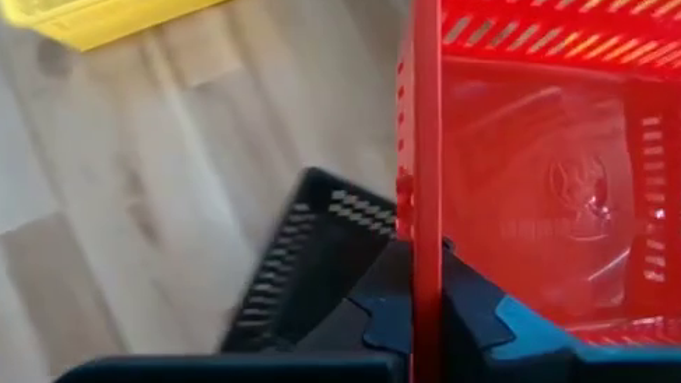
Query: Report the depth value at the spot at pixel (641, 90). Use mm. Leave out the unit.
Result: 199
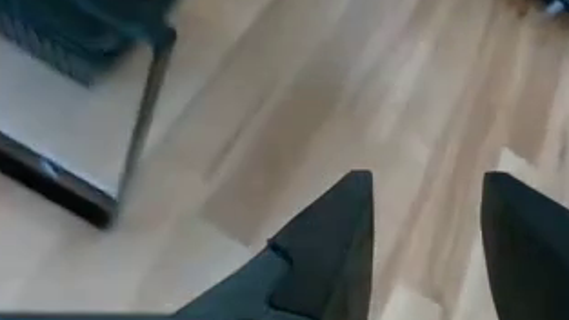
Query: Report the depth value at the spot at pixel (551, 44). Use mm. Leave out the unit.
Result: 518
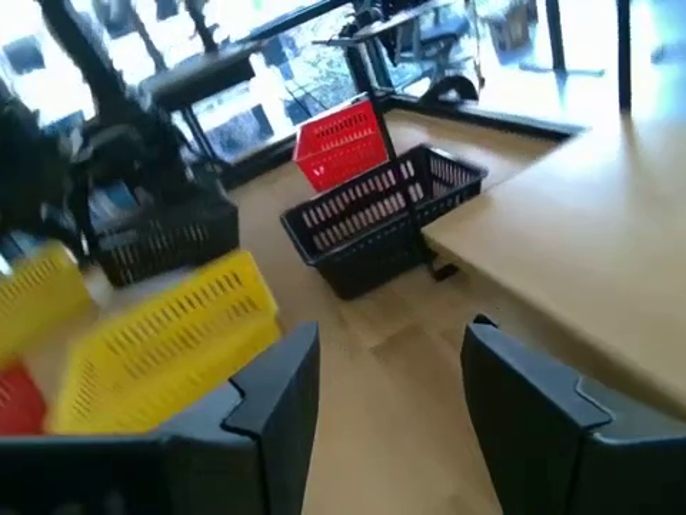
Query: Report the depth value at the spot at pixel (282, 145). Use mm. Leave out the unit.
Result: 798
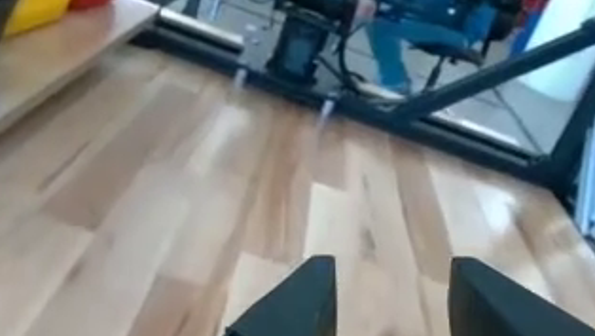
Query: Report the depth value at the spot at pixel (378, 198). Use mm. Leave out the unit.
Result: 566
